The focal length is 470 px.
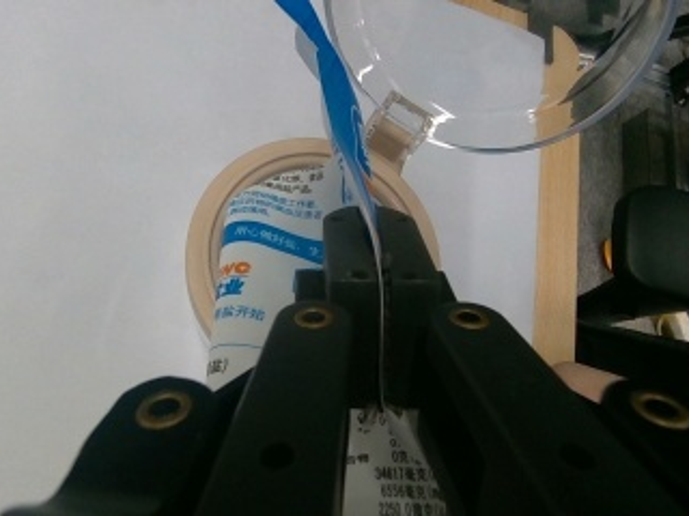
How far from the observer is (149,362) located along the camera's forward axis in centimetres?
20.6

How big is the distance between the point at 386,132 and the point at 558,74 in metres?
0.05

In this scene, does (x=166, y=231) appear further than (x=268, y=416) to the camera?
Yes

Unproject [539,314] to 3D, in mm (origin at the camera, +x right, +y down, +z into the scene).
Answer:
(113, 33, 273)

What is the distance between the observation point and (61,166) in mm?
216

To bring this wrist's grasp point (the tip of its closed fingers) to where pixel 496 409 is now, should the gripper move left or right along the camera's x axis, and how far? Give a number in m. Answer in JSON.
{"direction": "right", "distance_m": 0.017}

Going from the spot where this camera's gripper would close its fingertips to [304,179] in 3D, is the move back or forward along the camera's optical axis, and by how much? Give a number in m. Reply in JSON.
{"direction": "forward", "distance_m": 0.030}

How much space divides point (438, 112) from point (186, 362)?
0.15m

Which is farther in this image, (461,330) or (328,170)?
(328,170)

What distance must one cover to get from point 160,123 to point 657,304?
1.292ft

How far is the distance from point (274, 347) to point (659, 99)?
162.5cm

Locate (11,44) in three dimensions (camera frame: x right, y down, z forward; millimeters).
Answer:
(-162, -105, 223)

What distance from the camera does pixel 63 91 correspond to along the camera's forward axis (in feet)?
0.74

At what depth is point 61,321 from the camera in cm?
20.0

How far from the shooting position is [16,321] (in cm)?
19.5

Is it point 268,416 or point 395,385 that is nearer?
point 268,416

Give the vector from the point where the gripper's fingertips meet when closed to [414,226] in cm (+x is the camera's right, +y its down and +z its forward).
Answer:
(1.4, -0.3, 0.1)

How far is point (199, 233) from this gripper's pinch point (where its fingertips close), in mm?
47

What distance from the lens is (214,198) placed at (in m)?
0.13

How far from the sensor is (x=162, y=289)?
21.5cm

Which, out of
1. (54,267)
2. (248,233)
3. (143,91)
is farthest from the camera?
(143,91)

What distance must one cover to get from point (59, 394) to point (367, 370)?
0.548 feet

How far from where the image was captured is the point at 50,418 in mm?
190

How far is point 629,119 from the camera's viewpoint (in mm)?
1294

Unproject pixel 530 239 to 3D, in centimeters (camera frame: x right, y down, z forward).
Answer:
(11.2, -1.1, 28.3)

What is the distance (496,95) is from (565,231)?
0.19m

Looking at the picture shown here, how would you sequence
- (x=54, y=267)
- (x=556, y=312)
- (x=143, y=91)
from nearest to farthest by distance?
1. (x=54, y=267)
2. (x=143, y=91)
3. (x=556, y=312)
